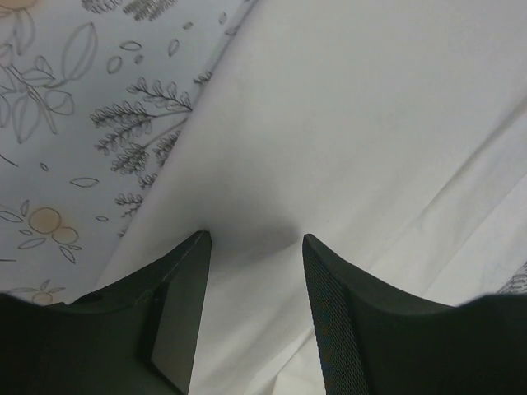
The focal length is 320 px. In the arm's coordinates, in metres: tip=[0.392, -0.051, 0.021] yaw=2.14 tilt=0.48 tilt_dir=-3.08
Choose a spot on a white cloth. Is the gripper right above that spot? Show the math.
White cloth: pixel (361, 123)
Spot straight below the gripper: (251, 232)
Gap right in the picture ≈ 0.051 m
Gap up in the picture ≈ 0.049 m
Picture right, in the arm's axes = (cos(yaw), sin(yaw)) = (cos(2.14), sin(2.14)) = (-0.539, 0.842)
Picture up, in the arm's axes = (-sin(yaw), cos(yaw)) = (-0.842, -0.539)
Move = gap right * picture right + gap up * picture up = 0.051 * (-0.539, 0.842) + 0.049 * (-0.842, -0.539) = (-0.069, 0.017) m
Goal = tip + move = (0.392, -0.051) + (-0.069, 0.017) = (0.323, -0.034) m
Distance to move = sqrt((-0.069)^2 + 0.017^2) = 0.071 m
Lined up (within 0.02 m)? 0.071 >= 0.02, so no
